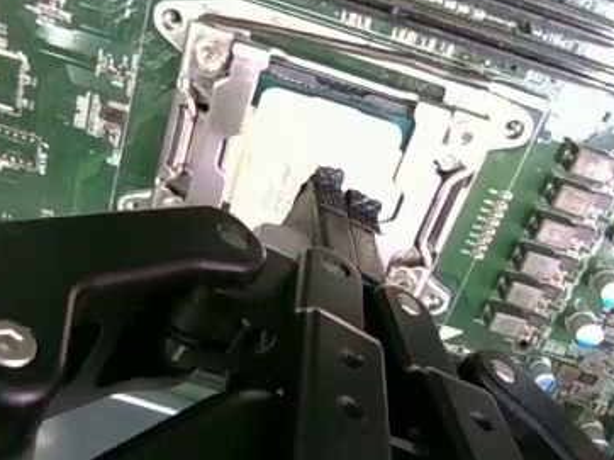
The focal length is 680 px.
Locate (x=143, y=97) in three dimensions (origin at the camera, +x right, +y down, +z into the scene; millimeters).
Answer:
(-45, -36, 185)

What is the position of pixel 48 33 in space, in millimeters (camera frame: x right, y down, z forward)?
(-69, -53, 179)

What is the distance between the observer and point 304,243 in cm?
13.5

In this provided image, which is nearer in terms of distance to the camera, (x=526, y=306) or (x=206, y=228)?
(x=206, y=228)

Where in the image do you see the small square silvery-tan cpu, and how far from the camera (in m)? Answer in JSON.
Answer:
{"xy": [297, 146], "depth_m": 0.180}

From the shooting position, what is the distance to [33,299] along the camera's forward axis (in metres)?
0.077

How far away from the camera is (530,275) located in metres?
0.193

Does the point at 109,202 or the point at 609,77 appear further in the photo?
the point at 109,202

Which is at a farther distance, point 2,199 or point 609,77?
point 2,199

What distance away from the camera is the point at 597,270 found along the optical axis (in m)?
0.197

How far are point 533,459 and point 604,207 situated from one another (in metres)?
0.106

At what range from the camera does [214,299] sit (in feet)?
0.347

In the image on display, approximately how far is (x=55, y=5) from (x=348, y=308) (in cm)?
12.2

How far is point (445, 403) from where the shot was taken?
9.4 centimetres

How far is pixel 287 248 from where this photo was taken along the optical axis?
13.0 cm

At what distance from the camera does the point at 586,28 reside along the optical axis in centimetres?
16.9

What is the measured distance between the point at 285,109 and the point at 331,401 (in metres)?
0.109

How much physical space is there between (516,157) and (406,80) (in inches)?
1.47
